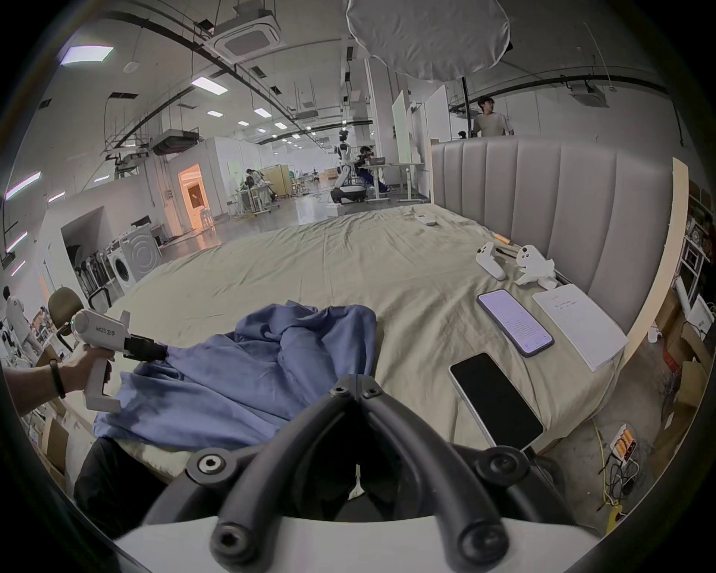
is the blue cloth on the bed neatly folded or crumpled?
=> it's crumpled up in a loose heap.
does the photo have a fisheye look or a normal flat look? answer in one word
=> fisheye
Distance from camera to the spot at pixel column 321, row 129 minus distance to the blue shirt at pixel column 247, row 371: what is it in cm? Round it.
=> 574 centimeters
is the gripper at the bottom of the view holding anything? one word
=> no
